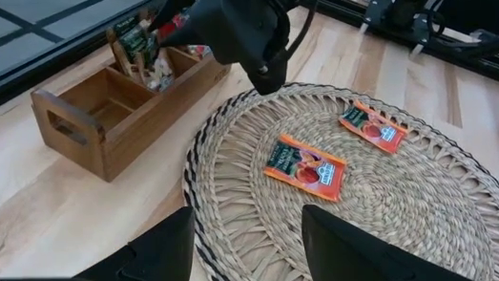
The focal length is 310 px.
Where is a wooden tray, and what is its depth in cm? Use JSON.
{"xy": [96, 136], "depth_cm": 22.7}
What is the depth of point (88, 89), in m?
0.279
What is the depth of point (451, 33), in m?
0.588
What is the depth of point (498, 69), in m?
0.538
